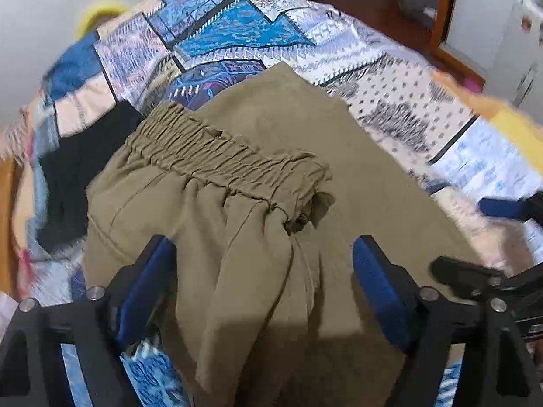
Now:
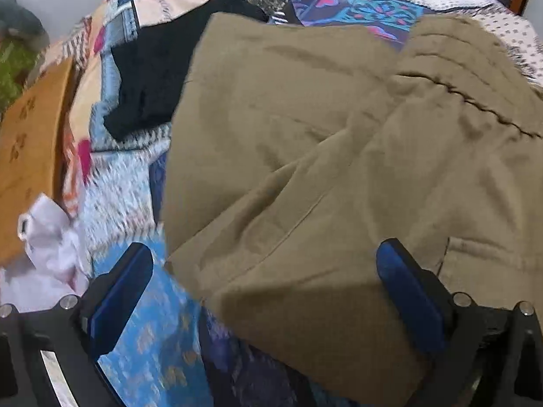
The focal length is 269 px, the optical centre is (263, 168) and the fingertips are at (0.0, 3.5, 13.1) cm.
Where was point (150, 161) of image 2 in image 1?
[71, 273]
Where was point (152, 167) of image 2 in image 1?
[72, 282]
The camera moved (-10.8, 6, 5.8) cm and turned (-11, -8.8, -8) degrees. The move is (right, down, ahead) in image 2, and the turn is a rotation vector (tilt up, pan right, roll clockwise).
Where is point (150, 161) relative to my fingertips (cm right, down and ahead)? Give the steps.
Match in image 1: (71, 273)
Lens distortion: too large to triangulate
Depth ≈ 27.9 cm
Right of the camera ≈ -12.6 cm
Down from the camera ≈ -0.8 cm
Offset = (right, down, depth) − fingertips = (-12.6, -0.8, 27.9) − (0.0, 3.5, 13.1) = (-12.6, -4.3, 14.8) cm
Would closing now pinch that exact spot? no
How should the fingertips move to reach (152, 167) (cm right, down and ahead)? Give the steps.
Match in image 1: (72, 282)
Lens distortion: too large to triangulate
Depth ≈ 26.5 cm
Right of the camera ≈ -11.7 cm
Down from the camera ≈ -0.1 cm
Offset = (right, down, depth) − fingertips = (-11.7, -0.1, 26.5) − (0.0, 3.5, 13.1) = (-11.7, -3.6, 13.4) cm
Would closing now pinch that exact spot? no
